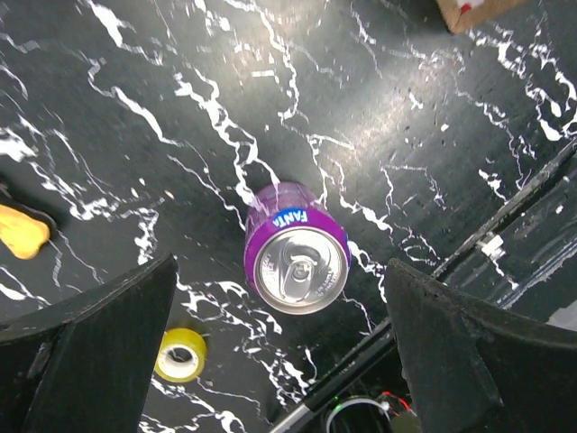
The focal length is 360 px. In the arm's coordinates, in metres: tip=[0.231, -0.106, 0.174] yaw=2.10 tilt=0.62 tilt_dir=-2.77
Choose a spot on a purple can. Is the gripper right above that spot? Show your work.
Purple can: pixel (297, 254)
Where the gripper would land: (268, 227)
Gap right in the picture ≈ 0.015 m
Gap up in the picture ≈ -0.014 m
Picture right, in the arm's axes = (cos(yaw), sin(yaw)) = (cos(2.10), sin(2.10)) = (-0.505, 0.863)
Picture up, in the arm's axes = (-sin(yaw), cos(yaw)) = (-0.863, -0.505)
Move = gap right × picture right + gap up × picture up = 0.015 × (-0.505, 0.863) + (-0.014) × (-0.863, -0.505) = (0.005, 0.020) m
Target = tip + move = (0.231, -0.106) + (0.005, 0.020) = (0.236, -0.086) m
Length of the move = √(0.005² + 0.020²) = 0.021 m
Lined up (within 0.02 m)? 0.021 ≥ 0.02, so no
